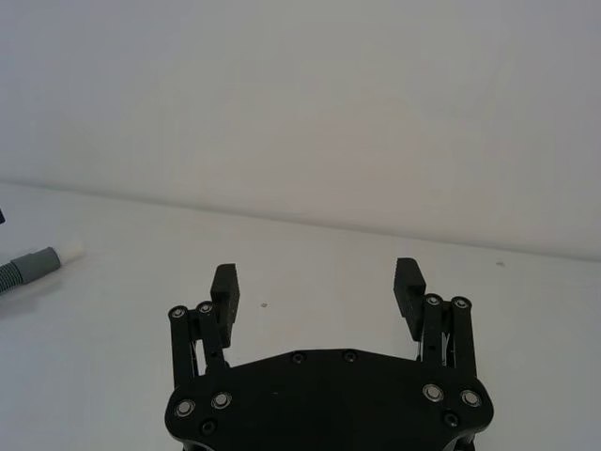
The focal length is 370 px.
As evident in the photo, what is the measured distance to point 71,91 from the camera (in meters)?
0.425

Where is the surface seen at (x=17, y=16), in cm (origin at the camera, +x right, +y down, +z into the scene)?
(-30.4, -22.3, 39.1)

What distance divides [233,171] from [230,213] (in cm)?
6.0

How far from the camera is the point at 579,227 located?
369 mm

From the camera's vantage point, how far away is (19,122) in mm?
464

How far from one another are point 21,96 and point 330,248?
41.6cm

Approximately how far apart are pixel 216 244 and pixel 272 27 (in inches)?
9.13

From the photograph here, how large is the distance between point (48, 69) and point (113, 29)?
10.4 cm

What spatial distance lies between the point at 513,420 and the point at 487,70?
29.0 centimetres

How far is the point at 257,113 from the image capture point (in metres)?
0.399

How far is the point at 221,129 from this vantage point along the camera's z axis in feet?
1.377

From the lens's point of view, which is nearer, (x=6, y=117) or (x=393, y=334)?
(x=393, y=334)

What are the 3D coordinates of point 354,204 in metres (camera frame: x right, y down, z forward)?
(0.061, -0.025, 0.435)

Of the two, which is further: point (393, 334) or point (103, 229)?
point (103, 229)

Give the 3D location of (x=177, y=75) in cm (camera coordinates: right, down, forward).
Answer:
(-13.5, -16.1, 39.4)

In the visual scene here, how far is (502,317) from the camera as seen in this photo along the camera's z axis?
0.321 m

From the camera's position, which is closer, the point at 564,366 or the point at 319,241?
the point at 564,366

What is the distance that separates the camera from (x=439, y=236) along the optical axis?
41.7 centimetres

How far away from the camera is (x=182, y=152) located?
0.445m

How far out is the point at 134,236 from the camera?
1.392 ft

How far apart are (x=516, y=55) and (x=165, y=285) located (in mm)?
389
